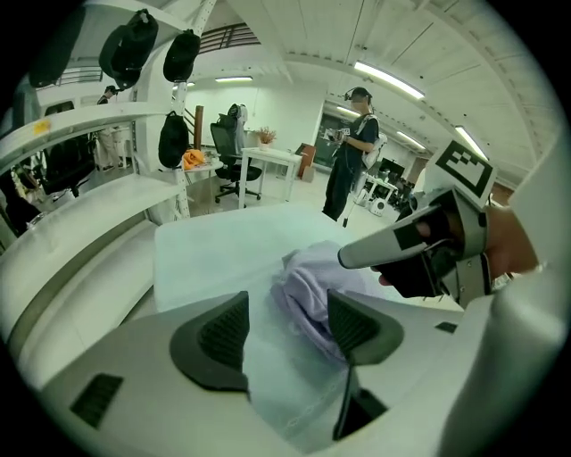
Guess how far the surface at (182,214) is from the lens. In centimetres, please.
73.0 centimetres
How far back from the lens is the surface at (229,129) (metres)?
1.489 metres
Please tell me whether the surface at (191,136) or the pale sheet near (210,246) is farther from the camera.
the surface at (191,136)
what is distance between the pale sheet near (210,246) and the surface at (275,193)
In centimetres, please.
220.5 centimetres
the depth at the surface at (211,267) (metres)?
0.254 metres
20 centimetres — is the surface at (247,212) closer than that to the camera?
no
